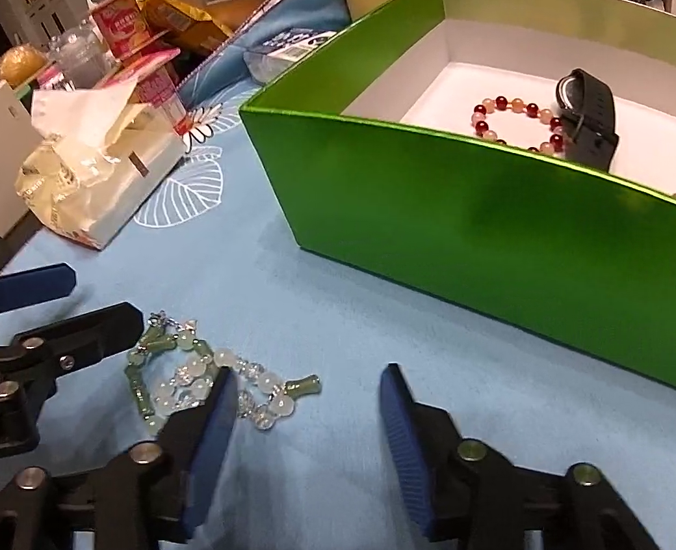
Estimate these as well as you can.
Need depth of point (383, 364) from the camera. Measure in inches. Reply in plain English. The camera is separated from point (383, 364) by 5.5 inches.
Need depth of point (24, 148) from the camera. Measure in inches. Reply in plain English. The camera is separated from point (24, 148) by 10.7 inches.
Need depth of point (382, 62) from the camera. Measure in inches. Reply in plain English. The camera is separated from point (382, 62) by 7.5 inches.
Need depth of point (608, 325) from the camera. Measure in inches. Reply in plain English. The camera is separated from point (608, 325) by 4.1 inches.
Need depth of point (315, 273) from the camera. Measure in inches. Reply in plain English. The camera is separated from point (315, 273) by 6.7 inches.
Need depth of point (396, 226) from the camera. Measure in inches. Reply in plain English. The camera is separated from point (396, 226) by 5.1 inches.
